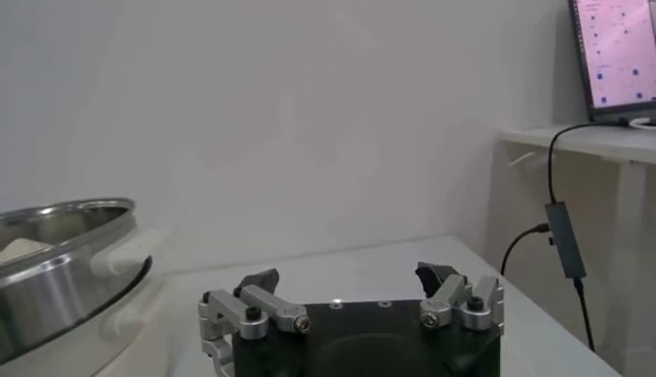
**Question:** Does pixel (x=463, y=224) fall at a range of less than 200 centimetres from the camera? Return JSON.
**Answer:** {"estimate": true}

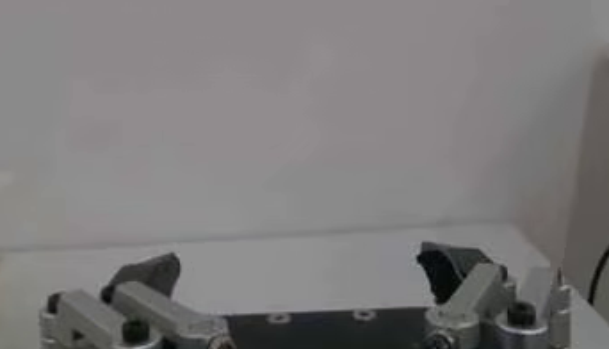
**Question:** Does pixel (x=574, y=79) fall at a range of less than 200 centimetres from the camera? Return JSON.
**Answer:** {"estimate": true}

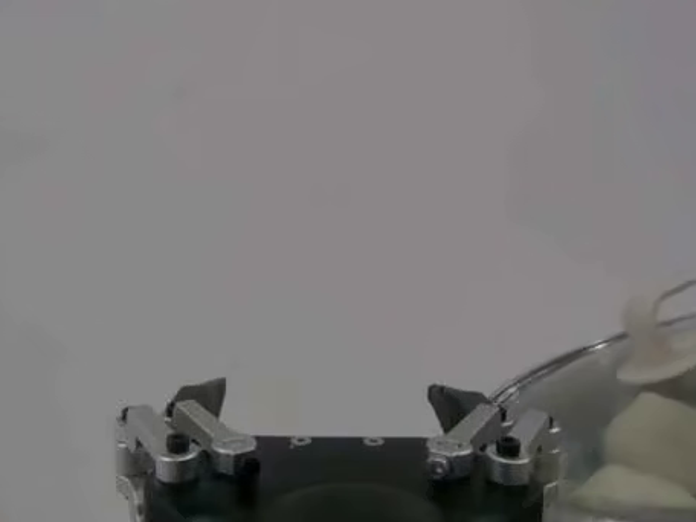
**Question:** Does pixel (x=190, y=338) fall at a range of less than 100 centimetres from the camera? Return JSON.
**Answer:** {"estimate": true}

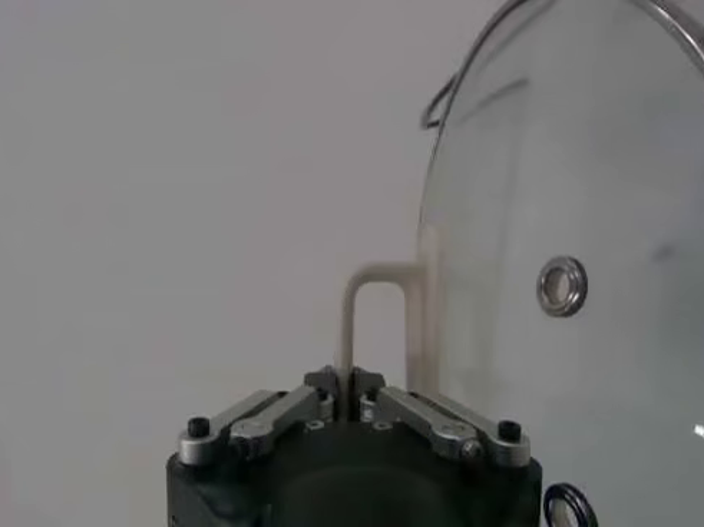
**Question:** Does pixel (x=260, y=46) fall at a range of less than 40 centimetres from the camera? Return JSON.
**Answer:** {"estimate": false}

